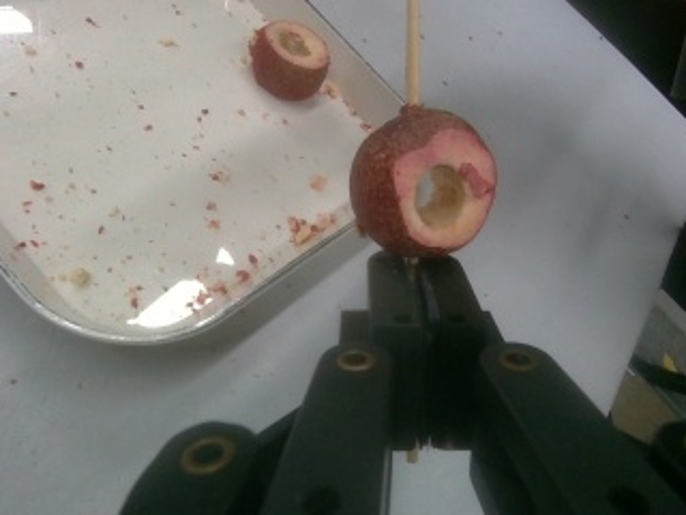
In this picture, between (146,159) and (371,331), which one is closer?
(371,331)

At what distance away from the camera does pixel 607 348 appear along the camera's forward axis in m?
0.199

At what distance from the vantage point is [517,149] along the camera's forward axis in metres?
0.249

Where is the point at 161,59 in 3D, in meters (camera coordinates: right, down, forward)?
(-0.065, -0.072, 0.170)

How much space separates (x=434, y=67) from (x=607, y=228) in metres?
0.131

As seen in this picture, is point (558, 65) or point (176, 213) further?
point (558, 65)

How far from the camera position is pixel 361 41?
0.776 ft

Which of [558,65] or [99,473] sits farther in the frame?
[558,65]

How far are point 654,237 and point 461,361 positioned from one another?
0.827ft

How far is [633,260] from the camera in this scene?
24.3 cm

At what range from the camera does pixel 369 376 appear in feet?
0.218

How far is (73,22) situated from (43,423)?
132 mm

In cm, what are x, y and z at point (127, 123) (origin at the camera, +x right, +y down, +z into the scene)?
(-6.9, -4.3, 15.1)

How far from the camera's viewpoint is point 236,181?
158 millimetres

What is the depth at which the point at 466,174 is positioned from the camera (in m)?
0.073

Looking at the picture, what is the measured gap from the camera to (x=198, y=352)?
0.128 meters

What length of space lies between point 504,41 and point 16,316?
31.5 cm

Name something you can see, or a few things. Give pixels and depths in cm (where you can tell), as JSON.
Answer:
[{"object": "cored red fruit", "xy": [423, 183], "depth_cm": 7.3}, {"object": "shallow metal tray", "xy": [125, 316], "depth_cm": 12.3}, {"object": "thin wooden skewer", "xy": [410, 50]}]
